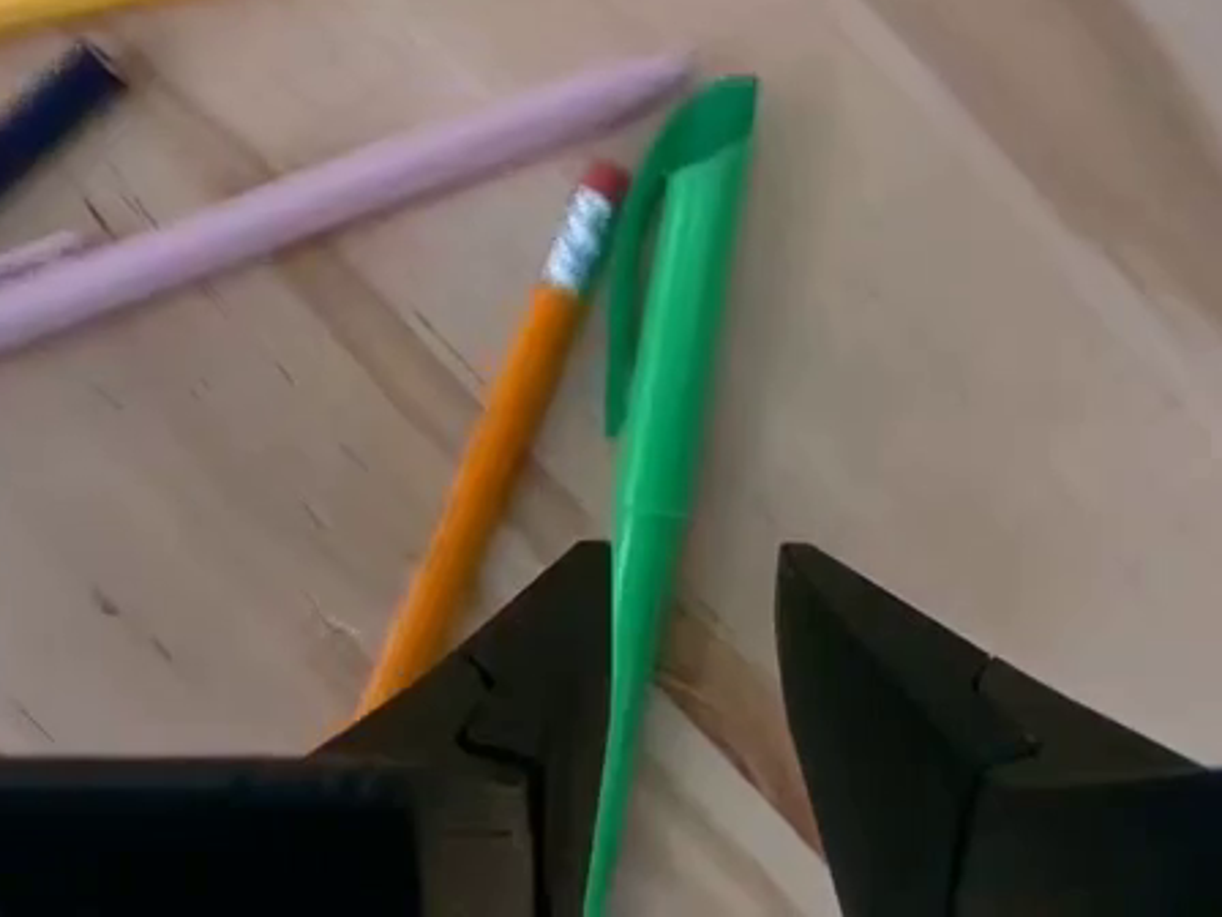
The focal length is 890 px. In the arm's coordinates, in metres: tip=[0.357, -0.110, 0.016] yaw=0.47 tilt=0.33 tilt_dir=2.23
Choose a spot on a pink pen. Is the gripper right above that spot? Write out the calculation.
Pink pen: at (31, 304)
Where the gripper would land: (705, 546)
Gap right in the image ≈ -0.106 m
Gap up in the image ≈ 0.039 m
Image right, in the arm's axes = (cos(yaw), sin(yaw)) = (cos(0.47), sin(0.47)) = (0.892, 0.453)
Image up, in the arm's axes = (-sin(yaw), cos(yaw)) = (-0.453, 0.892)
Move = gap right · image right + gap up · image up = -0.106 · (0.892, 0.453) + 0.039 · (-0.453, 0.892) = (-0.112, -0.013) m
Goal = tip + move = (0.357, -0.110) + (-0.112, -0.013) = (0.245, -0.123) m
Length of the move = √((-0.112)² + (-0.013)²) = 0.113 m
Lined up (within 0.02 m)? 0.113 ≥ 0.02, so no
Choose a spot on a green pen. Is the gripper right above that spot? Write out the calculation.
Green pen: at (691, 178)
Where the gripper would land: (705, 546)
Gap right in the image ≈ -0.002 m
Gap up in the image ≈ 0.056 m
Image right, in the arm's axes = (cos(yaw), sin(yaw)) = (cos(0.47), sin(0.47)) = (0.892, 0.453)
Image up, in the arm's axes = (-sin(yaw), cos(yaw)) = (-0.453, 0.892)
Move = gap right · image right + gap up · image up = -0.002 · (0.892, 0.453) + 0.056 · (-0.453, 0.892) = (-0.027, 0.049) m
Goal = tip + move = (0.357, -0.110) + (-0.027, 0.049) = (0.330, -0.061) m
Length of the move = √((-0.027)² + 0.049²) = 0.056 m
Lined up (within 0.02 m)? 0.056 ≥ 0.02, so no
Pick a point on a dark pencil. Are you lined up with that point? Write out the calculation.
Dark pencil: at (80, 85)
Where the gripper would land: (705, 546)
Gap right in the image ≈ -0.097 m
Gap up in the image ≈ 0.073 m
Image right, in the arm's axes = (cos(yaw), sin(yaw)) = (cos(0.47), sin(0.47)) = (0.892, 0.453)
Image up, in the arm's axes = (-sin(yaw), cos(yaw)) = (-0.453, 0.892)
Move = gap right · image right + gap up · image up = -0.097 · (0.892, 0.453) + 0.073 · (-0.453, 0.892) = (-0.120, 0.021) m
Goal = tip + move = (0.357, -0.110) + (-0.120, 0.021) = (0.237, -0.089) m
Length of the move = √((-0.120)² + 0.021²) = 0.122 m
Lined up (within 0.02 m)? 0.122 ≥ 0.02, so no
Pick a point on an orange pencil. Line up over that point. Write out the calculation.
Orange pencil: at (522, 394)
Where the gripper would land: (705, 546)
Gap right in the image ≈ -0.028 m
Gap up in the image ≈ 0.024 m
Image right, in the arm's axes = (cos(yaw), sin(yaw)) = (cos(0.47), sin(0.47)) = (0.892, 0.453)
Image up, in the arm's axes = (-sin(yaw), cos(yaw)) = (-0.453, 0.892)
Move = gap right · image right + gap up · image up = -0.028 · (0.892, 0.453) + 0.024 · (-0.453, 0.892) = (-0.036, 0.009) m
Goal = tip + move = (0.357, -0.110) + (-0.036, 0.009) = (0.321, -0.101) m
Length of the move = √((-0.036)² + 0.009²) = 0.037 m
Already lined up (within 0.02 m)? 0.037 ≥ 0.02, so no
